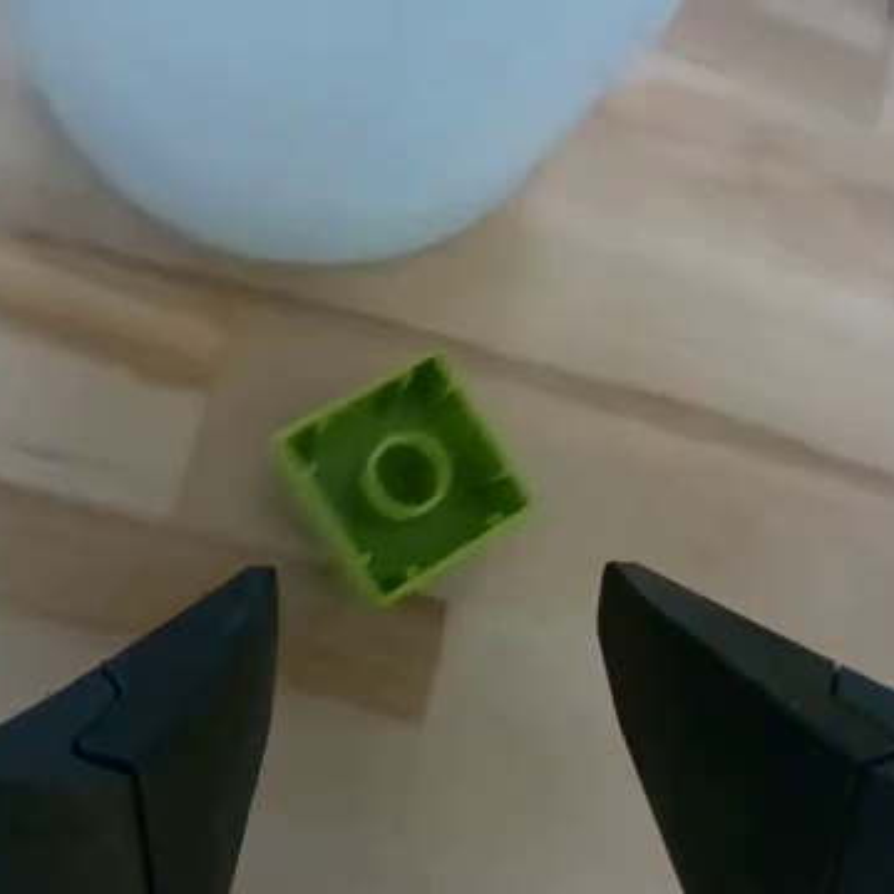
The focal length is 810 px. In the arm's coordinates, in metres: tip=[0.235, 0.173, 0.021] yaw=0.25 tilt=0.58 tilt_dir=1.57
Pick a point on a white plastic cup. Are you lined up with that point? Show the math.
White plastic cup: pixel (314, 127)
Spot straight below the gripper: (413, 600)
Error right in the picture: about -0.019 m
Error up in the picture: about 0.062 m
Picture right, in the arm's axes = (cos(yaw), sin(yaw)) = (cos(0.25), sin(0.25)) = (0.969, 0.247)
Picture up, in the arm's axes = (-sin(yaw), cos(yaw)) = (-0.247, 0.969)
Move = error right * picture right + error up * picture up = -0.019 * (0.969, 0.247) + 0.062 * (-0.247, 0.969) = (-0.034, 0.055) m
New position = tip + move = (0.235, 0.173) + (-0.034, 0.055) = (0.201, 0.228) m
Length of the move = sqrt((-0.034)^2 + 0.055^2) = 0.065 m
Lined up (within 0.02 m)? 0.065 >= 0.02, so no
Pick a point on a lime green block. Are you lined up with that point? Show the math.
Lime green block: pixel (403, 483)
Spot straight below the gripper: (413, 600)
Error right in the picture: about -0.001 m
Error up in the picture: about 0.019 m
Picture right, in the arm's axes = (cos(yaw), sin(yaw)) = (cos(0.25), sin(0.25)) = (0.969, 0.247)
Picture up, in the arm's axes = (-sin(yaw), cos(yaw)) = (-0.247, 0.969)
Move = error right * picture right + error up * picture up = -0.001 * (0.969, 0.247) + 0.019 * (-0.247, 0.969) = (-0.006, 0.018) m
New position = tip + move = (0.235, 0.173) + (-0.006, 0.018) = (0.229, 0.191) m
Length of the move = sqrt((-0.006)^2 + 0.018^2) = 0.019 m
Lined up (within 0.02 m)? 0.019 < 0.02, so yes
